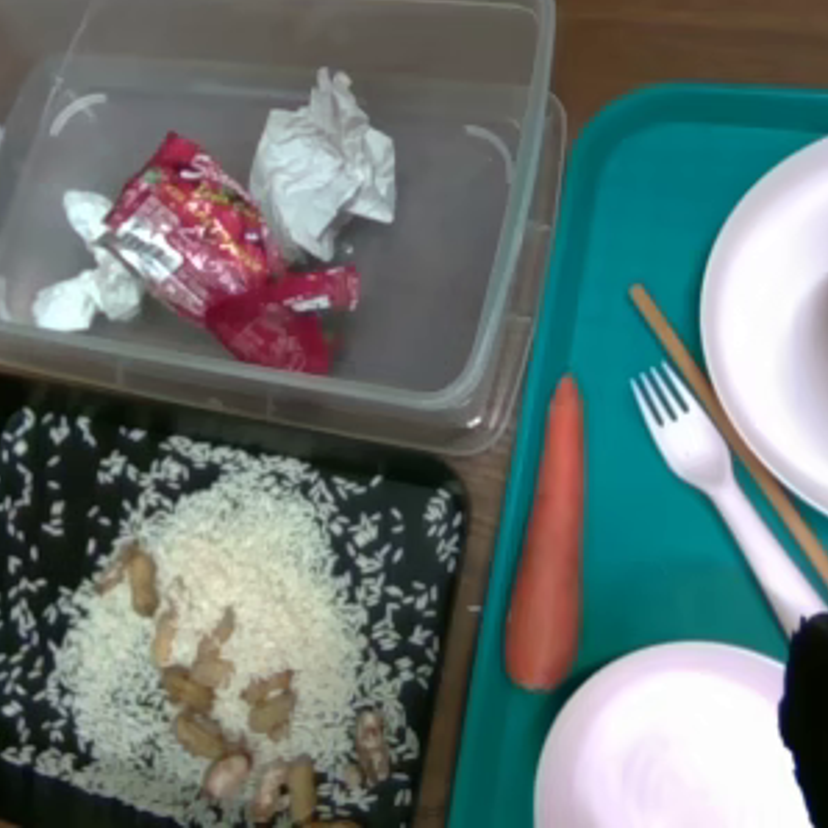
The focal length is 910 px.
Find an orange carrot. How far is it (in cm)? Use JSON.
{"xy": [543, 618], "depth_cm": 36.0}
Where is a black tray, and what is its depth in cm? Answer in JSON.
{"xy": [1, 787], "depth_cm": 41.8}
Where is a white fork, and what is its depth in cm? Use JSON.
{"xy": [684, 437], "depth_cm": 38.3}
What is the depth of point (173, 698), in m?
0.40
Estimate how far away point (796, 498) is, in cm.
37.1
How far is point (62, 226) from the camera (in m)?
0.50
